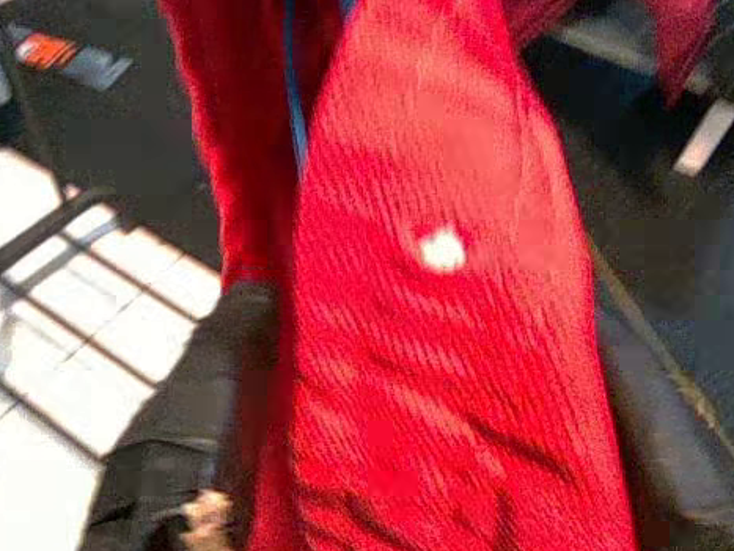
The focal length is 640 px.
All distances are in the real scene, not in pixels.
The straight-line distance between the spot at pixel (379,397) and the spot at pixel (483,229) is 2.3 cm.
In this image, the depth of the spot at pixel (472,353) is roughly 7.2 cm.
distance from the spot at pixel (411,484) to the spot at pixel (426,408) is roughly 0.9 cm
Along the camera's viewing axis, the spot at pixel (426,408) is 7.5 cm out.
The distance between the lens and the spot at pixel (18,531) is 77.4 cm.
The range from the camera to the spot at pixel (379,397) is 7.7 cm.
